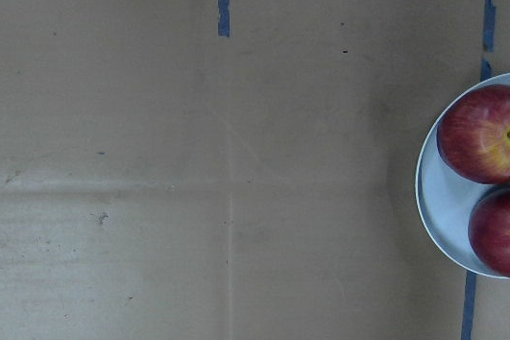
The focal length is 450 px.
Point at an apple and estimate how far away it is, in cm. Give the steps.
Pixel: (474, 126)
Edges: (473, 90), (473, 180)
Size in the image = 180 - 90 = 90 px
Actual size ~ 7.1 cm
Distance from the camera = focal length * actual size / size in the image = 450 * 7.1 / 90 = 35.5 cm
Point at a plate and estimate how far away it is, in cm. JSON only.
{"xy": [447, 197], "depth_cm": 40.7}
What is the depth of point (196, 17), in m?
0.393
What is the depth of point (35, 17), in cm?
39.5
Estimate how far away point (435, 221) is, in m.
0.409
